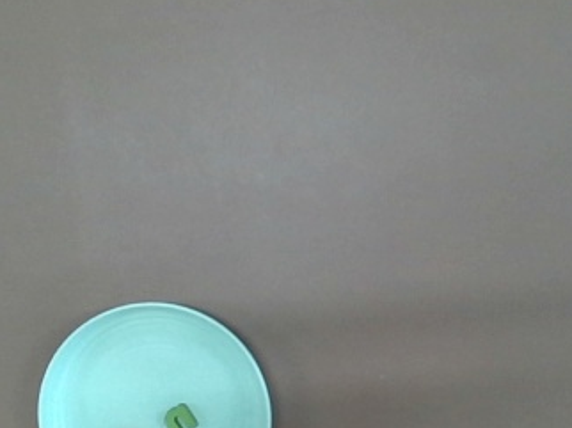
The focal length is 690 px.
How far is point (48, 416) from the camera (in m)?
0.589
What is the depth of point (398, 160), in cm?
56.9
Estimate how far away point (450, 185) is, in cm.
56.9
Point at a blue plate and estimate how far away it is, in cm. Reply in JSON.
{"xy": [155, 409], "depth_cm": 60.0}
